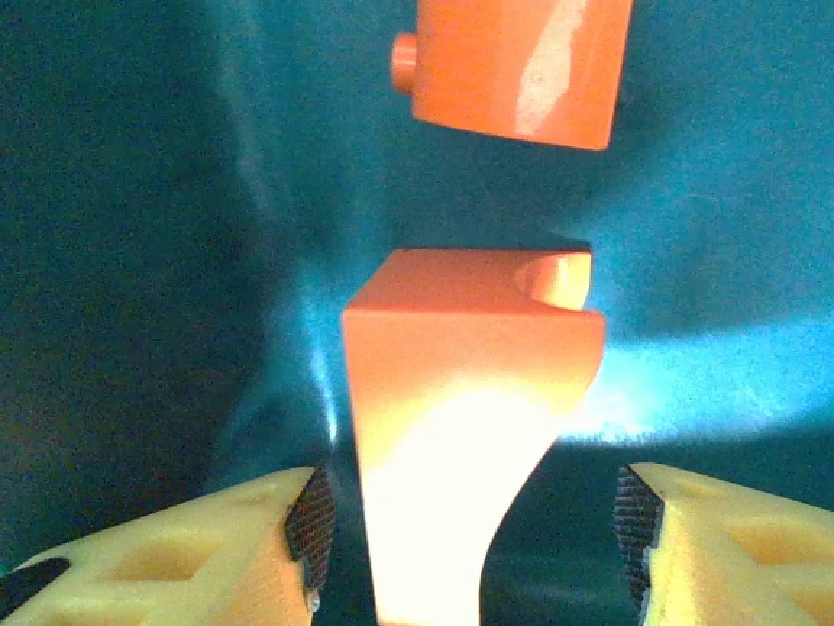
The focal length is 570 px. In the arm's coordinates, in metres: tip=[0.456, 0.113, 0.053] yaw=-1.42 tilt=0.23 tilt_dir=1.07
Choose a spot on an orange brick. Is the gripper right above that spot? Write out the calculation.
Orange brick: pixel (464, 409)
Where the gripper would land: (474, 493)
Error right in the picture ≈ -0.001 m
Error up in the picture ≈ 0.017 m
Picture right, in the arm's axes = (cos(yaw), sin(yaw)) = (cos(-1.42), sin(-1.42)) = (0.150, -0.989)
Picture up, in the arm's axes = (-sin(yaw), cos(yaw)) = (0.989, 0.150)
Move = error right × picture right + error up × picture up = -0.001 × (0.150, -0.989) + 0.017 × (0.989, 0.150) = (0.017, 0.004) m
New position = tip + move = (0.456, 0.113) + (0.017, 0.004) = (0.473, 0.117) m
Length of the move = √(0.017² + 0.004²) = 0.017 m
Lined up (within 0.02 m)? 0.017 < 0.02, so yes
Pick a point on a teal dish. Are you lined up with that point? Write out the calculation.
Teal dish: pixel (145, 148)
Where the gripper would land: (474, 493)
Error right in the picture ≈ -0.047 m
Error up in the picture ≈ 0.057 m
Picture right, in the arm's axes = (cos(yaw), sin(yaw)) = (cos(-1.42), sin(-1.42)) = (0.150, -0.989)
Picture up, in the arm's axes = (-sin(yaw), cos(yaw)) = (0.989, 0.150)
Move = error right × picture right + error up × picture up = -0.047 × (0.150, -0.989) + 0.057 × (0.989, 0.150) = (0.049, 0.055) m
New position = tip + move = (0.456, 0.113) + (0.049, 0.055) = (0.505, 0.168) m
Length of the move = √(0.049² + 0.055²) = 0.074 m
Lined up (within 0.02 m)? 0.074 ≥ 0.02, so no
